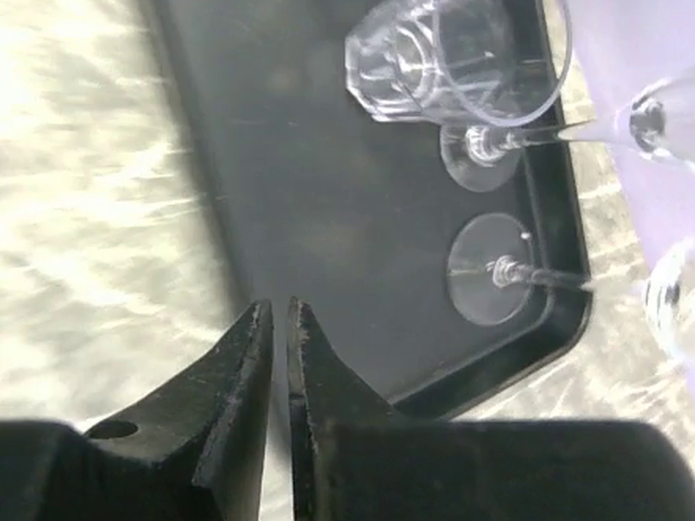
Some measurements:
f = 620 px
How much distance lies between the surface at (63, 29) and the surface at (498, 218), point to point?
roughly 0.278 meters
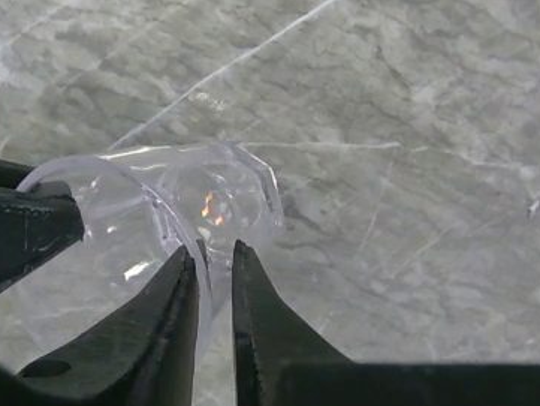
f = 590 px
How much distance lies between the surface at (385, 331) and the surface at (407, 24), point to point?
roughly 0.171 meters
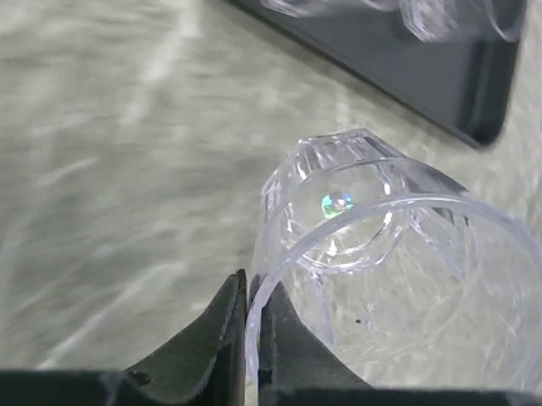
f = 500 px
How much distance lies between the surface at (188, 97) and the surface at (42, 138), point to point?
roughly 0.080 meters
